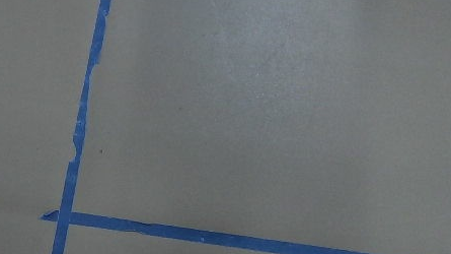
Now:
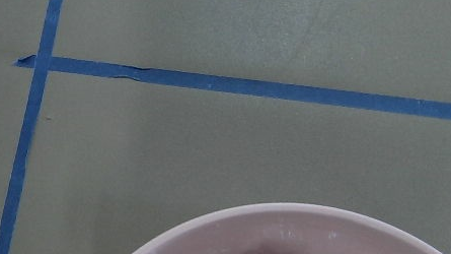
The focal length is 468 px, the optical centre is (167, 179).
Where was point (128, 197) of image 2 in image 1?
out of view
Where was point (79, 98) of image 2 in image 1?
[95, 248]
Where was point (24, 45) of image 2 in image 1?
[49, 201]
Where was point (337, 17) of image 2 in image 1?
[307, 182]
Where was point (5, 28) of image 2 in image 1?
[32, 187]
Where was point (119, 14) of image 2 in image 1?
[127, 176]
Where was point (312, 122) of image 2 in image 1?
out of view
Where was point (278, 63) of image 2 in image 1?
[259, 221]
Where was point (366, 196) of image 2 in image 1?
out of view
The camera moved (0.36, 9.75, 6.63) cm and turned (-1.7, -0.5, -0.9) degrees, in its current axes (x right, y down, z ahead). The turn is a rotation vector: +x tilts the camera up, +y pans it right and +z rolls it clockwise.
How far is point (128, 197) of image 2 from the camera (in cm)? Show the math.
Match in image 1: out of view, so can't triangulate
Depth ≈ 30.0 cm
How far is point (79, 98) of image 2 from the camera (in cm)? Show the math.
Match in image 1: (95, 248)
Lens distortion: small
Corrected for the turn = (95, 248) rotated by (1.7, 0.5, 0.9) degrees = (98, 233)
Disparity in y = 233 - 98 = 135 px
Pixels from centre = 233 - 179 = 54 px
Depth = (focal length * move down - pixels from centre * move ahead) / disparity = (468 * 9.75 - 54 * 6.63) / 135 = (4563 - 358.02) / 135 = 4204.98 / 135 = 31.1 cm
